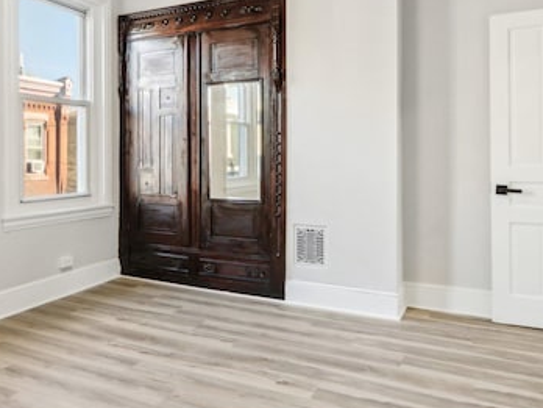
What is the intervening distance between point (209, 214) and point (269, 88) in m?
1.21

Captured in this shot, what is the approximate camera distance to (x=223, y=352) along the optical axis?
292 centimetres

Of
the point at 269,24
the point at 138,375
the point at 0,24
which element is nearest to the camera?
the point at 138,375

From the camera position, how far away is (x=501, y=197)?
3548 millimetres

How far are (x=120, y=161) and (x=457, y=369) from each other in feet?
10.6

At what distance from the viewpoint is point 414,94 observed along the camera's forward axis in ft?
12.4

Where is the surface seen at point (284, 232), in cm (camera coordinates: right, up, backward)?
(9, -22, -392)

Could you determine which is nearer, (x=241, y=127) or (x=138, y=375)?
(x=138, y=375)

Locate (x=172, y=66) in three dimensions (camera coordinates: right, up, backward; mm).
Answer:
(-906, 1251, -4168)

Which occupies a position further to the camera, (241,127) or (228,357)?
(241,127)

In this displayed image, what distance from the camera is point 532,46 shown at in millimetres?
3375

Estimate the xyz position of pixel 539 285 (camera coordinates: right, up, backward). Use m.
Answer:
(1.79, -0.53, -3.51)

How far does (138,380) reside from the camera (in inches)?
98.6

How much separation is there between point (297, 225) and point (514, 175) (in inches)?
61.7

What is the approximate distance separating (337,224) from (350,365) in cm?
120

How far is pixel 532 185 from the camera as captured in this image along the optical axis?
11.4 feet

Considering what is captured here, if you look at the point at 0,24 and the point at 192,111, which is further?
the point at 192,111

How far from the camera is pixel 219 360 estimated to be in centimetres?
280

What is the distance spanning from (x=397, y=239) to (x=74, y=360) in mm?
2312

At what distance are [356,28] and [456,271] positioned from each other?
196cm

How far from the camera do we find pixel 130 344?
296cm

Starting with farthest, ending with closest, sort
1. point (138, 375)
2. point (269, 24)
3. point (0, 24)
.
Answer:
point (269, 24)
point (0, 24)
point (138, 375)

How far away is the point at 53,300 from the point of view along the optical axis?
3.76 metres
